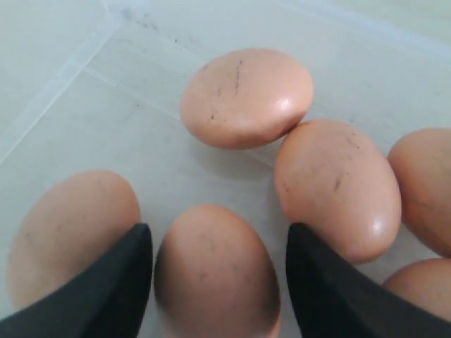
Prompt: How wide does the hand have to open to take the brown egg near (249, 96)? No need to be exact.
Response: 0.06 m

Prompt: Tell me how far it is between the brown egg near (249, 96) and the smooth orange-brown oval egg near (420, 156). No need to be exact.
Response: 0.06 m

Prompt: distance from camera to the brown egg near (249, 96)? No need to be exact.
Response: 0.13 m

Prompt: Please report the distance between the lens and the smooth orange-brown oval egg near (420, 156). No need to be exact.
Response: 0.12 m

